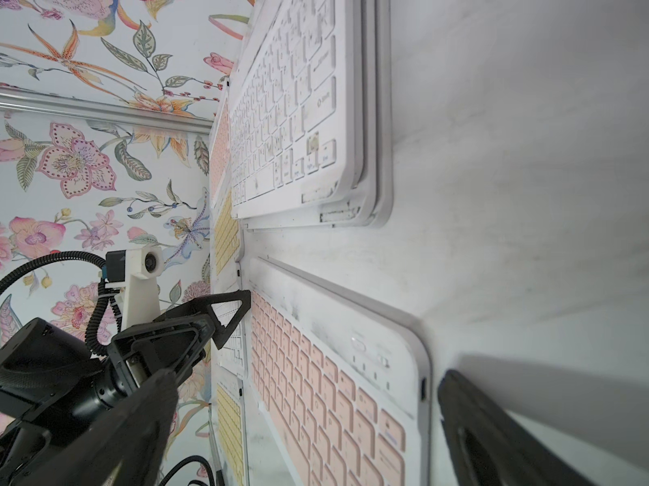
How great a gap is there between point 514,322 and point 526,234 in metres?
0.024

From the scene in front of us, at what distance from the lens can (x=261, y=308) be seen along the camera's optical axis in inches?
11.41

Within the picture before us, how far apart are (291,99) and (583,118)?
5.38 inches

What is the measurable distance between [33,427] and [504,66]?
41.1 centimetres

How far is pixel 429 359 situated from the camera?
109mm

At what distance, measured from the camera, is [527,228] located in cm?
8.0

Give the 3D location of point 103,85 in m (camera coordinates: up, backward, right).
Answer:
(0.315, -0.539, -0.473)

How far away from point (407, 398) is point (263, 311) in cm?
19.5

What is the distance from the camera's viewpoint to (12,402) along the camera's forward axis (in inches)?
8.44

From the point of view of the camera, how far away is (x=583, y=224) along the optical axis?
0.229ft

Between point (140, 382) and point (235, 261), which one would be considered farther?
point (235, 261)

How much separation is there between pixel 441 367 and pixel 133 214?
79.1 cm

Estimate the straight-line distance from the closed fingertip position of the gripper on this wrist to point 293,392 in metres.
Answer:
0.138

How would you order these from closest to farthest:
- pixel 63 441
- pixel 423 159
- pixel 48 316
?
pixel 423 159 < pixel 63 441 < pixel 48 316

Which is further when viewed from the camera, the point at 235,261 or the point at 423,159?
the point at 235,261

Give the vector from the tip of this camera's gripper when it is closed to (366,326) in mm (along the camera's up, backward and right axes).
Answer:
(10, -39, 26)

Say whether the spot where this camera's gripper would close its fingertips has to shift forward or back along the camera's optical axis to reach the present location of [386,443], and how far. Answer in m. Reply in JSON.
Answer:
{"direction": "forward", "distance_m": 0.030}

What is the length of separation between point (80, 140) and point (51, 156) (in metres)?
0.069

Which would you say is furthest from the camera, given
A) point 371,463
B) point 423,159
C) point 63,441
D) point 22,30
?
point 22,30

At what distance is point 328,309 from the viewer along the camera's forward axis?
0.165 meters

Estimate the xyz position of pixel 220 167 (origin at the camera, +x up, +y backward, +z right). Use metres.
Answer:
(0.136, -0.504, -0.201)

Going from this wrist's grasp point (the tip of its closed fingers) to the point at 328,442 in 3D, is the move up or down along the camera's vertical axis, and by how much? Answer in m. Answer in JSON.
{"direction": "down", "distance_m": 0.066}

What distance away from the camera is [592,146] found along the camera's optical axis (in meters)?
0.067

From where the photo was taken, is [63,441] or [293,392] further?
[63,441]

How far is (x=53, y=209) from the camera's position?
23.29 inches

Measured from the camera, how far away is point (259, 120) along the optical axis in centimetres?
21.8

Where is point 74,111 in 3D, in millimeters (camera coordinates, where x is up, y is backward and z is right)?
(287, -590, -588)
